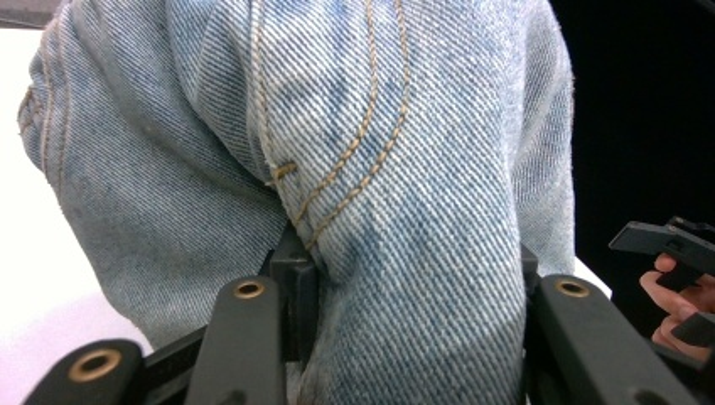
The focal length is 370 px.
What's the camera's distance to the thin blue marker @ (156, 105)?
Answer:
This image doesn't seem to have a thin blue marker in it.
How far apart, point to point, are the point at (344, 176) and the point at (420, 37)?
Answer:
Approx. 0.033 meters
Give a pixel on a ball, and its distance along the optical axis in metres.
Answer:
The camera can't see the ball from here.
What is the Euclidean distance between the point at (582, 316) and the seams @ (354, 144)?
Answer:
Approx. 0.052 meters
